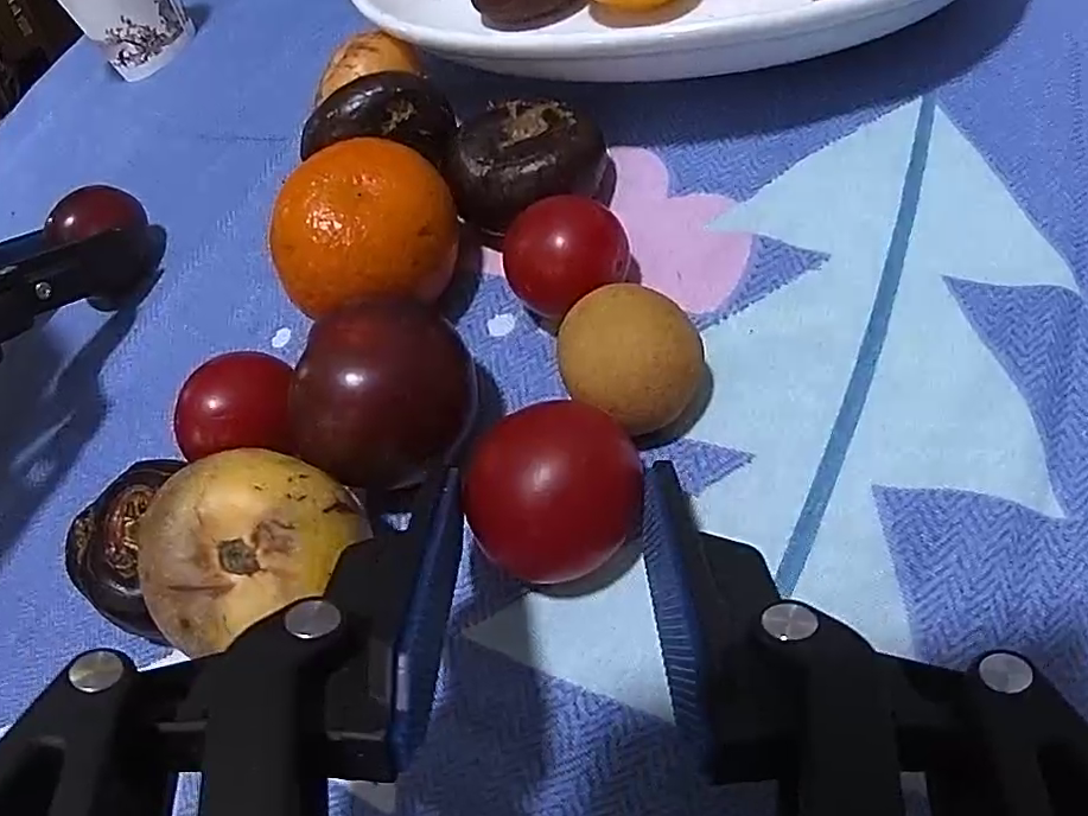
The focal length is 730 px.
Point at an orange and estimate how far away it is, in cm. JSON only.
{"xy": [363, 224], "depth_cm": 15.3}
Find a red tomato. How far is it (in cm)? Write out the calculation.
Location: (551, 517)
Edges: (472, 531), (637, 453)
Apparent size = √((637 − 472)² + (531 − 453)²) = 183 px
Real size ≈ 3.1 cm
Depth = focal length × real size ÷ apparent size = 730 × 3.1 ÷ 183 = 12.4 cm
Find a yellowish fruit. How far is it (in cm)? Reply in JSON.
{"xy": [248, 547], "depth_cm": 11.0}
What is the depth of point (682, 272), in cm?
16.3
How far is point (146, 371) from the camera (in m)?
0.199
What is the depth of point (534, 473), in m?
0.114
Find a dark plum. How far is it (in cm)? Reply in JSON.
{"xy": [380, 391], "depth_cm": 12.8}
